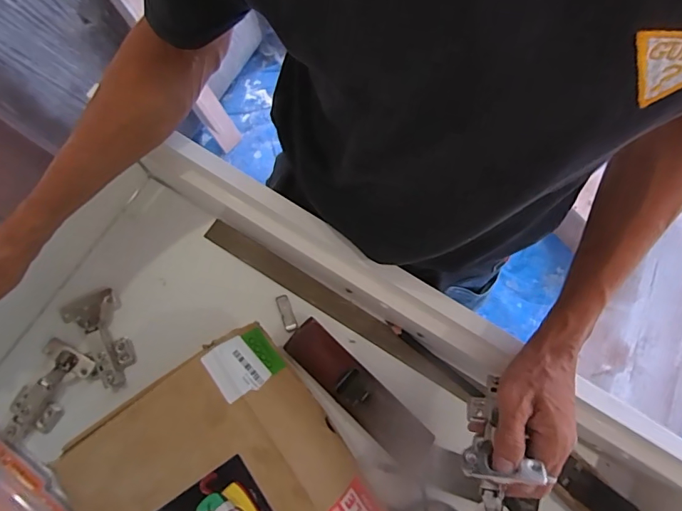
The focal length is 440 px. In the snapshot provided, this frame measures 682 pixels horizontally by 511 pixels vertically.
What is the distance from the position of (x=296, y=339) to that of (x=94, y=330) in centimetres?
23.3

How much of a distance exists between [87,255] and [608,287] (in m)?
0.565

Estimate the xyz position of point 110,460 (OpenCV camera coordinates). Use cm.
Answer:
(-21.0, 18.6, 40.9)

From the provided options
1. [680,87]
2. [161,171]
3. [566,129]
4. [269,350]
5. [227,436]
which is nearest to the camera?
[680,87]

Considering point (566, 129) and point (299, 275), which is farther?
point (299, 275)

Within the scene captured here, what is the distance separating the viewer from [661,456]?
0.446m

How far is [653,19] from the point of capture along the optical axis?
0.159 meters

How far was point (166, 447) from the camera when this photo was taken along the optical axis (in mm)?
405

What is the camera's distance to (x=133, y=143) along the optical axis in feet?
1.415

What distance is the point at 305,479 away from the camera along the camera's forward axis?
1.308ft

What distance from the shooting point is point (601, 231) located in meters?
0.381

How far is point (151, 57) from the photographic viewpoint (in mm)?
397

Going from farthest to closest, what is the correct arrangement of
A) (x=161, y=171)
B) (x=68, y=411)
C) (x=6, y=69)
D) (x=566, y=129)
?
(x=6, y=69) → (x=161, y=171) → (x=68, y=411) → (x=566, y=129)

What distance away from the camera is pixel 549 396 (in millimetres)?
366

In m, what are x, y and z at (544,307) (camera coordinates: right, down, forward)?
(0.642, 0.165, 1.406)

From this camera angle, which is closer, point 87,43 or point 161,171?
point 161,171

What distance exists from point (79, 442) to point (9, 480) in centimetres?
14.5

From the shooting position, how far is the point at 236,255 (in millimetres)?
563

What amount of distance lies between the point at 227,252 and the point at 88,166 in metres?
0.191

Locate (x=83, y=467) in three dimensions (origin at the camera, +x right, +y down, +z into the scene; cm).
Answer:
(-23.8, 19.6, 41.6)

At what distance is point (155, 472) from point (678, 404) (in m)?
1.552

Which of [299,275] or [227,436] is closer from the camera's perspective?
[227,436]

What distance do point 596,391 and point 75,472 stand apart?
0.496m
